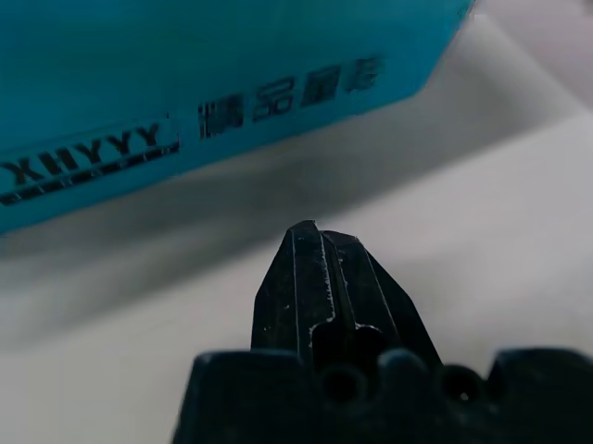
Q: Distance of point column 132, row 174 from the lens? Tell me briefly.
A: Approximately 13.3 centimetres.
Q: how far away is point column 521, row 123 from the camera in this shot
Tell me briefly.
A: Depth: 18.5 centimetres.
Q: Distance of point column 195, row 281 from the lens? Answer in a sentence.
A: The camera is 12.5 centimetres from point column 195, row 281.
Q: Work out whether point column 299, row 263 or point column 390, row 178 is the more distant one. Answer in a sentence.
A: The more distant is point column 390, row 178.
